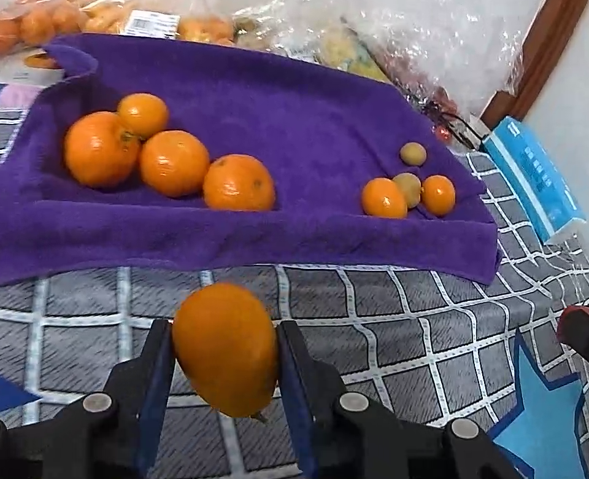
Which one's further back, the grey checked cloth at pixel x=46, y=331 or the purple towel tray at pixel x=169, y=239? The purple towel tray
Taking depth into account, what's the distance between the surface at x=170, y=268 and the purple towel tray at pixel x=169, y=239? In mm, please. 18 millimeters
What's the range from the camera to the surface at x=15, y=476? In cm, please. 5.0 centimeters
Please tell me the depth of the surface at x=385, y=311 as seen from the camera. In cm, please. 22.8 centimeters
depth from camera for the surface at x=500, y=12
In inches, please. 19.6 inches
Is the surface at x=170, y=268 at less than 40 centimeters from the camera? Yes
